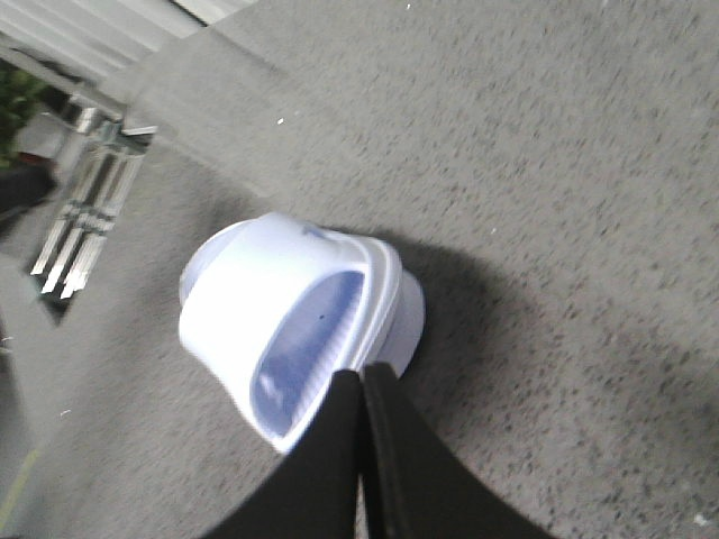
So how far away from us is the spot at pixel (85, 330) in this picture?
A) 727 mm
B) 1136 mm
A) 727 mm
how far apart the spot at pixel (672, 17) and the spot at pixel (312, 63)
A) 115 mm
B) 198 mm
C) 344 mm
C) 344 mm
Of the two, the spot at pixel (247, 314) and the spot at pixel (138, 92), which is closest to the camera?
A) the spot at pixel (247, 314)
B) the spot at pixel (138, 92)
A) the spot at pixel (247, 314)
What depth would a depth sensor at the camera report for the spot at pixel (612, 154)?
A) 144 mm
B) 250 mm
B) 250 mm
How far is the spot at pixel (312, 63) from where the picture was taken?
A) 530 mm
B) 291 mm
A) 530 mm
